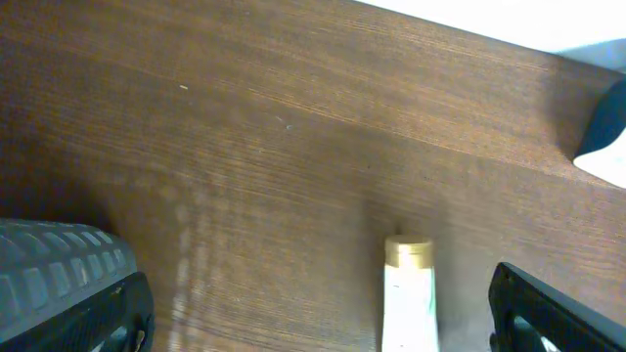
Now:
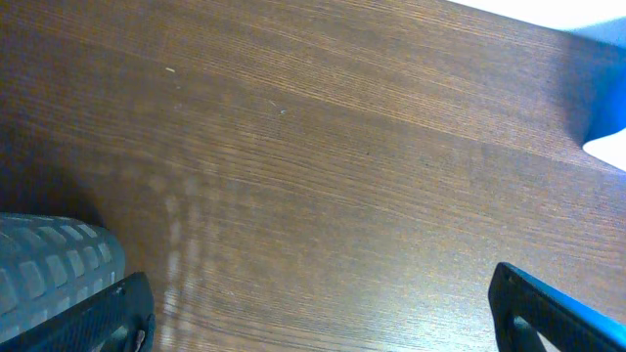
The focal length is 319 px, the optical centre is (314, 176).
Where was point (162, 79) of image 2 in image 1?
[176, 96]
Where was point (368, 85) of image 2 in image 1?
[369, 102]
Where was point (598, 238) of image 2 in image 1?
[591, 248]
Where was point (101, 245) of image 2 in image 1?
[116, 251]
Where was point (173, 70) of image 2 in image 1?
[186, 88]
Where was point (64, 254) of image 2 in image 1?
[84, 258]
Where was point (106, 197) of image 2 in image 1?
[120, 206]
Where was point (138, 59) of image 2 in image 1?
[154, 77]
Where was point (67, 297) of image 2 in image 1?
hidden
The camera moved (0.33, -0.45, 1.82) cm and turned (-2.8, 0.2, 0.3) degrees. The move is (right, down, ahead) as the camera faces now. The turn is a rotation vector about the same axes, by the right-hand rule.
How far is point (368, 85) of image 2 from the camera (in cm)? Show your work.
In image 1: (369, 102)
Lens distortion: small
With the camera's turn undone = (369, 102) rotated by (2.8, -0.2, -0.3) degrees = (368, 85)
Parallax in x = 368 - 368 = 0 px, too small to triangulate
Depth by eye ≈ 35.4 cm
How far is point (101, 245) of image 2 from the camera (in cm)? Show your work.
In image 1: (116, 251)
Lens distortion: small
With the camera's turn undone = (116, 251) rotated by (2.8, -0.2, -0.3) degrees = (117, 236)
Parallax in x = 117 - 101 = 16 px
Pixels from centre = 117 - 314 = -197 px
Depth = (focal length · move right - pixels from centre · move ahead) / parallax = (319 · 0.33 - (-197) · 1.82) / 16 = (105.27 - (-358.54)) / 16 = 463.81 / 16 = 29.0 cm
